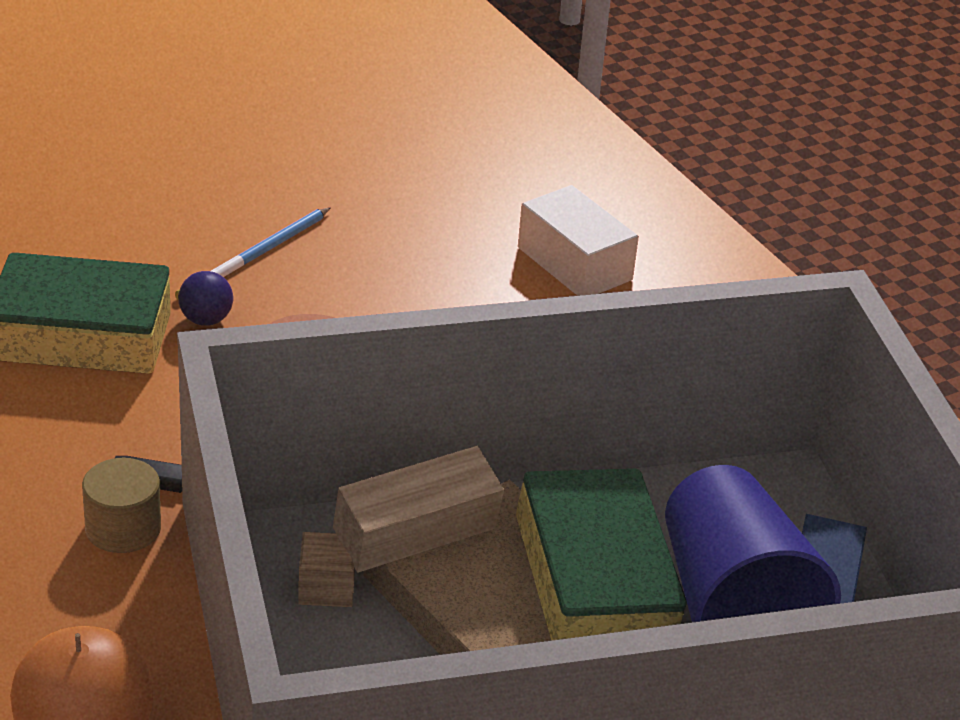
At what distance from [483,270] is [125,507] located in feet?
1.11

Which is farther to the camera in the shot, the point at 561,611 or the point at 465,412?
the point at 465,412

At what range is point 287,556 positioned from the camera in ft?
3.70

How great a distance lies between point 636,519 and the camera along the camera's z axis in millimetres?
1083

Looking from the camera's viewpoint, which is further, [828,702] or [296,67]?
[296,67]

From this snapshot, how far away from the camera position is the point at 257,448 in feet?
3.70

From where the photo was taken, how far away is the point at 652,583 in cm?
105.0

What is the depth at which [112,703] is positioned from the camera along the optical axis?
97.8 cm

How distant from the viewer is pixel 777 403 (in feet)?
3.93

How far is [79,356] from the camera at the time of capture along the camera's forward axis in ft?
4.07

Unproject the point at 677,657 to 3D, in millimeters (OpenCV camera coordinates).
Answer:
(88, 132, 935)

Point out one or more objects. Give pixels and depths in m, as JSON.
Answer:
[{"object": "box", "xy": [577, 241], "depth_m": 1.321}, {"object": "sponge", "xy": [83, 312], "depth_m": 1.231}]

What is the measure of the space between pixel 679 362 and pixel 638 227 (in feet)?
0.84

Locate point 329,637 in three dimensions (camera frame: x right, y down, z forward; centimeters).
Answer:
(-7.7, 14.3, 108.4)

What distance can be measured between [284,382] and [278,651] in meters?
0.14

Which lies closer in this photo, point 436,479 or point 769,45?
point 436,479

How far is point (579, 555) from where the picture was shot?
3.468ft

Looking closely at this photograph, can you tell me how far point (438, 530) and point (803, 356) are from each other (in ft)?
0.78
